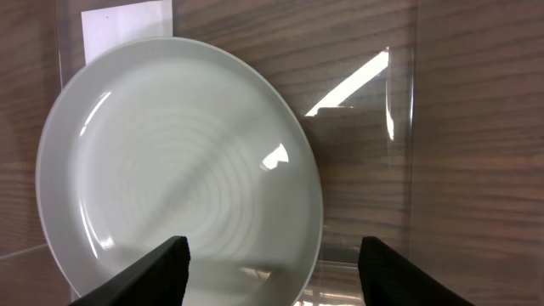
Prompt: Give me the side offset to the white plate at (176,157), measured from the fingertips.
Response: Left 60 mm

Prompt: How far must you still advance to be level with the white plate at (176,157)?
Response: 85 mm

